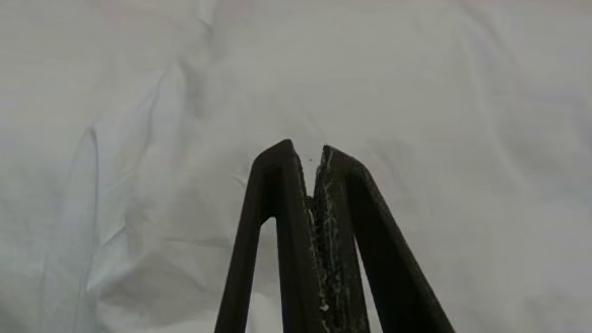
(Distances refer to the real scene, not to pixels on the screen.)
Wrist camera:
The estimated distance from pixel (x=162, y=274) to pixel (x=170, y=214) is 0.031 m.
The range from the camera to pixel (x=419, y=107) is 0.361 m.
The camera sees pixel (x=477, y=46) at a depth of 0.395 m.
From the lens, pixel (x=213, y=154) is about 0.338 m away.
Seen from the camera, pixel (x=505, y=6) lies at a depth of 0.438 m.
